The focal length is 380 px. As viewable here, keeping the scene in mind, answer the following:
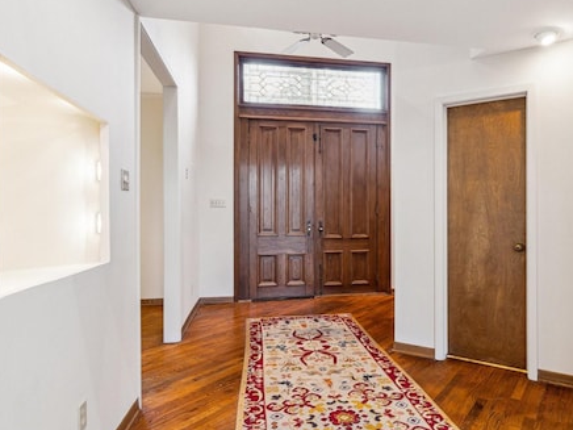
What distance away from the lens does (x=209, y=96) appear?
5.16 m

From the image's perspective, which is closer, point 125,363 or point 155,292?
point 125,363

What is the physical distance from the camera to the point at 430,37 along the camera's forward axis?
2.53 metres

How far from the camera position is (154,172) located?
4.93 m

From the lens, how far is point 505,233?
2783 millimetres

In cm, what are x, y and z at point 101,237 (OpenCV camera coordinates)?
(-87, 11, 194)

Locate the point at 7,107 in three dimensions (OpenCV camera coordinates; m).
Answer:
(-1.03, -0.40, 1.57)

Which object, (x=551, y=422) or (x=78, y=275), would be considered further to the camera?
(x=551, y=422)

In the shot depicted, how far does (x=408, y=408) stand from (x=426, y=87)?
247cm

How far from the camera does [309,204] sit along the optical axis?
5.33m

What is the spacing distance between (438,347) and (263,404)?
5.05 feet

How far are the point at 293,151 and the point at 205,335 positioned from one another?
8.80 ft

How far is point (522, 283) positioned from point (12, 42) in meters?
3.14

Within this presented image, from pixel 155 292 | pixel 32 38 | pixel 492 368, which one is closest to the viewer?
pixel 32 38

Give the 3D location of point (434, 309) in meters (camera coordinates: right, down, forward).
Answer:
(1.24, 0.79, 3.05)

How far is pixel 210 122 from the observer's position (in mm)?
5176

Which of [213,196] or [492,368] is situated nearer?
[492,368]

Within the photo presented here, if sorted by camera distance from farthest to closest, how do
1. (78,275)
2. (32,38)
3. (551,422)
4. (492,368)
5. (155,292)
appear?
1. (155,292)
2. (492,368)
3. (551,422)
4. (78,275)
5. (32,38)

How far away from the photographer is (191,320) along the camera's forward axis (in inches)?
169

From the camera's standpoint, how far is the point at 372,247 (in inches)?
215

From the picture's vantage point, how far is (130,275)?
2319 mm

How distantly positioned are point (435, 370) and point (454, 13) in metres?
2.48

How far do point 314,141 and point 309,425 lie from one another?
12.9ft
